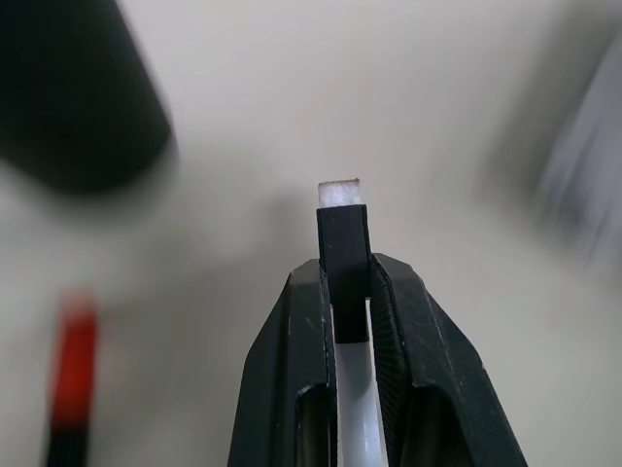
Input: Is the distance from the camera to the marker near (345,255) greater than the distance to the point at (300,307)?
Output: Yes
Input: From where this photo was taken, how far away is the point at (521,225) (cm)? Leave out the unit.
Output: 14.9
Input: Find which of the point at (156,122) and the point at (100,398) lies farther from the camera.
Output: point at (156,122)
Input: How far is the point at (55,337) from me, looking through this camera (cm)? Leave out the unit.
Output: 13.7
